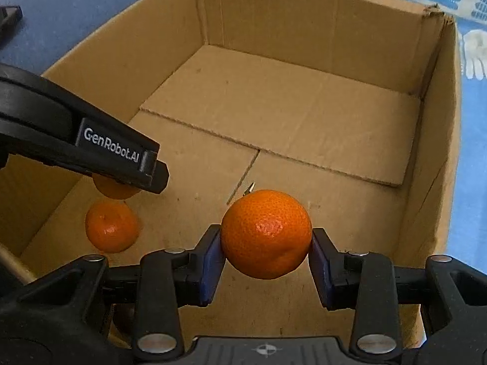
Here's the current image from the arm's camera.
Q: vertically in the picture, does the mandarin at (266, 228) go down or up to reach the box at (325, 95)?
A: up
Q: Would getting the box at (325, 95) to the mandarin involve moving it closer to the camera or farther from the camera?
A: closer
Q: Is the mandarin under 2 cm across? Yes or no?
A: no
